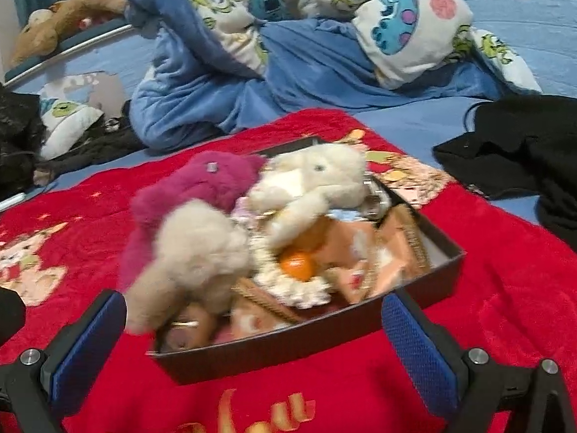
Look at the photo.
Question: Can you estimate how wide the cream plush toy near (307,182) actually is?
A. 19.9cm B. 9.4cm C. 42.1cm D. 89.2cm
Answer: B.

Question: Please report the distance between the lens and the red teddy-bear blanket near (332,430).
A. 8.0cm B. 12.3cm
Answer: B.

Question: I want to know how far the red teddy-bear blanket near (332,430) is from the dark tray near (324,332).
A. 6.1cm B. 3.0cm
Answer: A.

